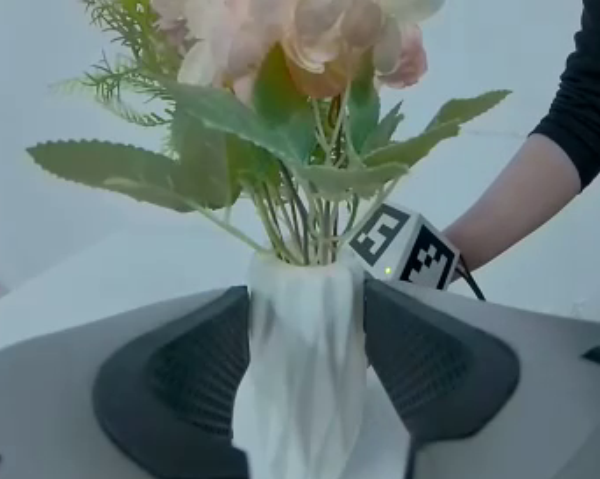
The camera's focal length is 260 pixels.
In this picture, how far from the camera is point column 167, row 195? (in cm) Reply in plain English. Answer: Point column 167, row 195 sits about 8.7 centimeters away.
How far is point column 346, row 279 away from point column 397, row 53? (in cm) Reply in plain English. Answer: About 9.2 centimeters, straight-line.
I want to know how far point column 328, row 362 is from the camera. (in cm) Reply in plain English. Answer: That's 12.4 centimeters.
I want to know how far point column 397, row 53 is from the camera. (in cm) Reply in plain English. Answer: Roughly 7.6 centimeters from the viewpoint.
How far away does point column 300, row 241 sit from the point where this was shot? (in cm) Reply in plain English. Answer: Approximately 10.9 centimeters.
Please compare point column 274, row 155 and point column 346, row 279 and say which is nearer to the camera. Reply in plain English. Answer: It looks like point column 274, row 155 is nearer.
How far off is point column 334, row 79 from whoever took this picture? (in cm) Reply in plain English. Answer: Roughly 7.8 centimeters from the viewpoint.
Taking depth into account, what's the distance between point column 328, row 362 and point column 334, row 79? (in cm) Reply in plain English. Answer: Roughly 12.0 centimeters.
